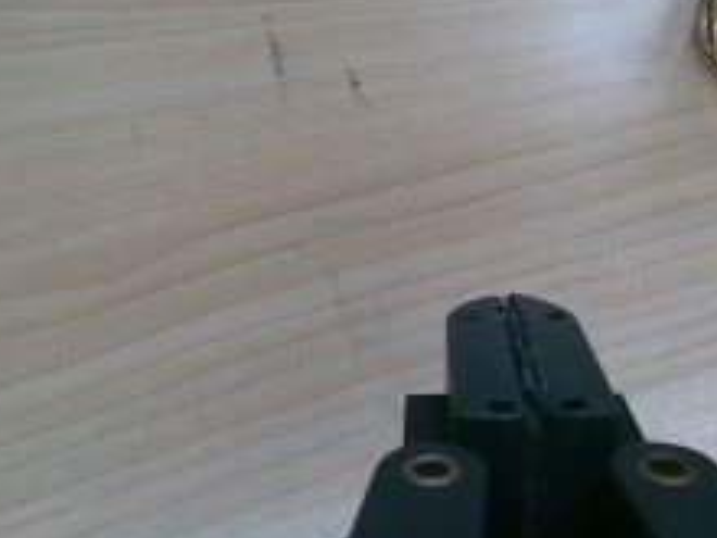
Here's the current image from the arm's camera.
### For point 382,37 and point 516,399, how much farther from the camera is the first? No need to be exact.
It's 15 centimeters deeper.

### Depth-wise, point 259,464 or point 330,190: which comes first?
The closer one is point 259,464.

### Could you check which is nearer to the camera, point 301,177 or point 291,353?
Point 291,353, I think.

### If I'm looking through this camera, how far away is point 640,207? No need to be exact.
The depth is 18 centimeters.

### Please estimate how far point 301,177 lies from point 330,190. No need to be exact.
Best guess: 1 centimeter.

### Quick check: how far is point 382,37 from point 259,464? No need to be exact.
The distance is about 14 centimeters.

